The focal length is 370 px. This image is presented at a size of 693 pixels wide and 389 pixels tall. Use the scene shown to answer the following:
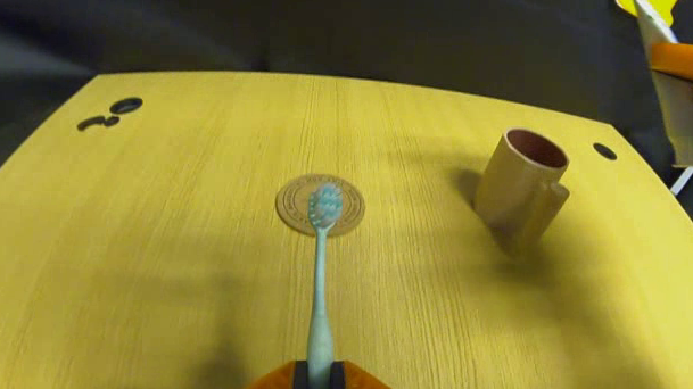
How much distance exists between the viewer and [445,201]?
15.78 inches

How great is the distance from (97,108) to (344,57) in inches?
16.09

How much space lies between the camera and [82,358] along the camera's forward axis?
19.2cm

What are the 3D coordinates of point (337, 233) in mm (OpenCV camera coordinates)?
(-8, 42, 339)

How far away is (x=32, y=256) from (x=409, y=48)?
0.601 metres

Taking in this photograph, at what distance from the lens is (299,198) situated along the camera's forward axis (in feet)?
1.210

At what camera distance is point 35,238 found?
10.33 inches

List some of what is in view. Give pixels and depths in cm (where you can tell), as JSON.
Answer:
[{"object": "toothbrush", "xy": [320, 291]}, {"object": "coaster", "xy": [291, 207], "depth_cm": 35.8}, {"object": "wooden desktop", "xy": [108, 280], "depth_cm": 25.3}, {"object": "cup", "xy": [521, 183], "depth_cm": 33.4}]

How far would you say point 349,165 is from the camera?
0.428 metres

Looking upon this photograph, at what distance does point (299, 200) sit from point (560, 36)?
54.8 centimetres

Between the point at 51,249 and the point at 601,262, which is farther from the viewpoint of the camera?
the point at 601,262

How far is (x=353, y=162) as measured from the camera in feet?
1.421

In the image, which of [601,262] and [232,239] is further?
[601,262]

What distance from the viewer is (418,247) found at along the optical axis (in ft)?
1.122

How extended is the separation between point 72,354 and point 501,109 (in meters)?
0.744

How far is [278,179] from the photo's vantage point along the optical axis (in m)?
0.391

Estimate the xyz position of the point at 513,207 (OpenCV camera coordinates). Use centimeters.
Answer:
(17.4, 1.4, 35.2)

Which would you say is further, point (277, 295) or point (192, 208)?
point (192, 208)
